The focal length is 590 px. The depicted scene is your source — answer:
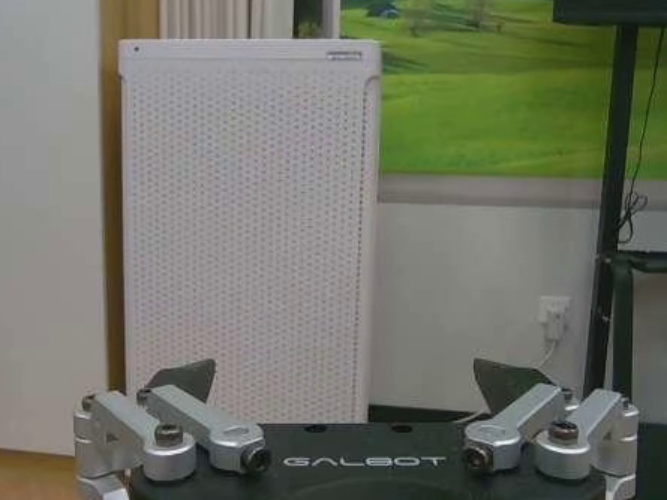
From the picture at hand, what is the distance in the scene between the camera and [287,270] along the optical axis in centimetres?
126.4

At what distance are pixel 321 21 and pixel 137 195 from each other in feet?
2.56

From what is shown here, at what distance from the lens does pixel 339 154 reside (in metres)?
1.22

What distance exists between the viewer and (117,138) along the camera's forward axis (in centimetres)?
134.5

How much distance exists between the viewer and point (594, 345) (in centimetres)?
160.8

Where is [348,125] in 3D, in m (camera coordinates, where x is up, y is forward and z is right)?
(0.256, 1.204, 0.030)

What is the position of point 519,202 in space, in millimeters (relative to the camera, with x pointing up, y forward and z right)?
(136, 1702, 530)

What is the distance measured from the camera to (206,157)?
1.24 metres

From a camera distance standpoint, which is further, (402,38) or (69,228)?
(402,38)

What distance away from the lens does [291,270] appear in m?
1.26

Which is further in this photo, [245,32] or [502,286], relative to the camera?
[502,286]

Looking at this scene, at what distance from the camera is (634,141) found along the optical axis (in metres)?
1.64

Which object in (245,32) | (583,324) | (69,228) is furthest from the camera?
(583,324)

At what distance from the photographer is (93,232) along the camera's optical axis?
4.366 ft

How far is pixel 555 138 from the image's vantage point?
5.454 feet

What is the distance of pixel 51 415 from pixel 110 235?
47.7cm

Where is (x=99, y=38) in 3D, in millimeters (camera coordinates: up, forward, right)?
(466, 1264, -513)

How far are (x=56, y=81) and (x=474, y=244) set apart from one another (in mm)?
1179

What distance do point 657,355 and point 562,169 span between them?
60.5 cm

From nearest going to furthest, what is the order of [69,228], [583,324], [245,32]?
1. [69,228]
2. [245,32]
3. [583,324]

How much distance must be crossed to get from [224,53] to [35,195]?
55.5cm

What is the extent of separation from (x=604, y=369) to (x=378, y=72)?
1025mm
